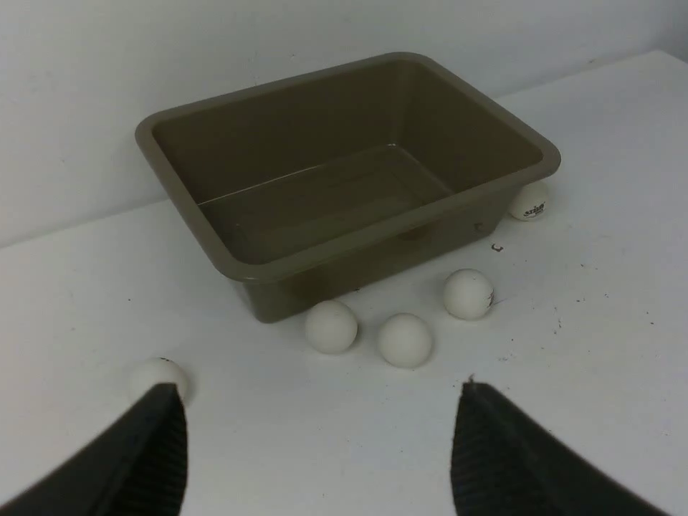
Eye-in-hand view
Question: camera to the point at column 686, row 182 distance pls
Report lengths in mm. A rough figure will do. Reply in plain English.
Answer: The camera is separated from the point at column 686, row 182 by 715 millimetres.

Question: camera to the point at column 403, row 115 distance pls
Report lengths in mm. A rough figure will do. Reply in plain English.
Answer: The camera is separated from the point at column 403, row 115 by 682 millimetres.

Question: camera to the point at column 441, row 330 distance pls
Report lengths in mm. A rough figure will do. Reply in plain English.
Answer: The camera is separated from the point at column 441, row 330 by 535 millimetres.

